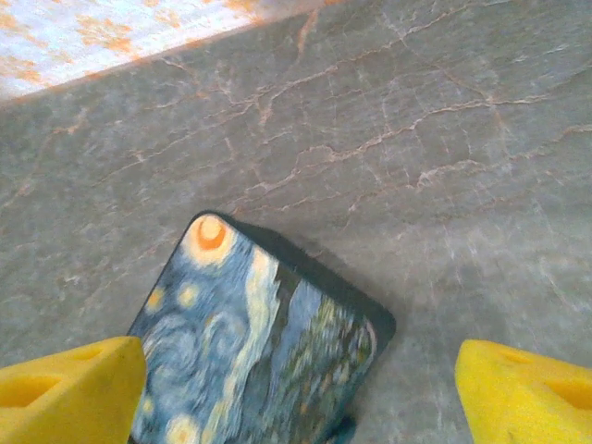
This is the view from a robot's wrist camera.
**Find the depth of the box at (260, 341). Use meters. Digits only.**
0.187

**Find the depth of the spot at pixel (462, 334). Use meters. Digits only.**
0.217

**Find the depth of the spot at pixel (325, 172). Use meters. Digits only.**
0.269

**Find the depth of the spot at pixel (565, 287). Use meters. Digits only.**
0.201

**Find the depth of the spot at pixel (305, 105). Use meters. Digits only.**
0.285

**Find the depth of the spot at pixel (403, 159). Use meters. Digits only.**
0.248

